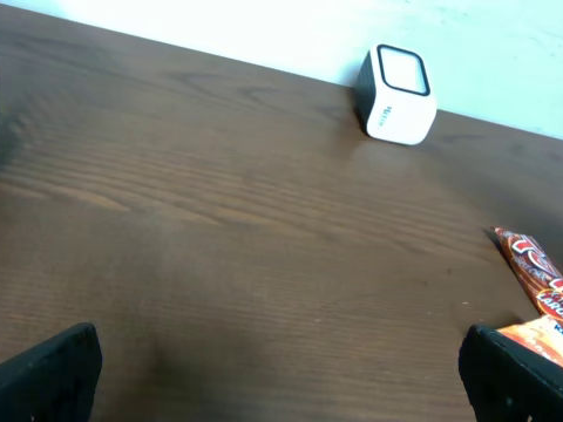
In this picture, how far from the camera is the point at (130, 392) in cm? ~20.8 centimetres
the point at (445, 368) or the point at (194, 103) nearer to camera the point at (445, 368)
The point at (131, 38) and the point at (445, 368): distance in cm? ~55.1 centimetres
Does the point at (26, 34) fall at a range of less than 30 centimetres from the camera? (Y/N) N
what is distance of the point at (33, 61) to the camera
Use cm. ~42.0 centimetres
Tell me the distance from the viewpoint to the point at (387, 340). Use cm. ~28.1 centimetres
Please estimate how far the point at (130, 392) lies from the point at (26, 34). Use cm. ~46.6 centimetres
